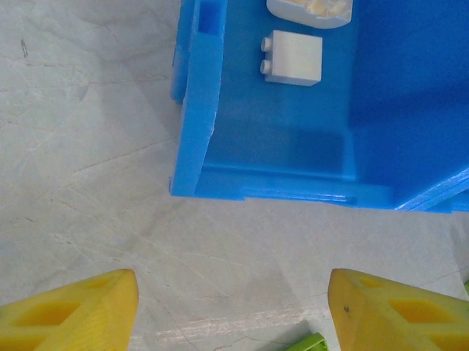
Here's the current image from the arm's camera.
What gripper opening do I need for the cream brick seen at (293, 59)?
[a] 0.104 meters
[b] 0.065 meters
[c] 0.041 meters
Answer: c
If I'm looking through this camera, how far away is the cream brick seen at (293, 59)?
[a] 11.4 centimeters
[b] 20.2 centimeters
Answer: b
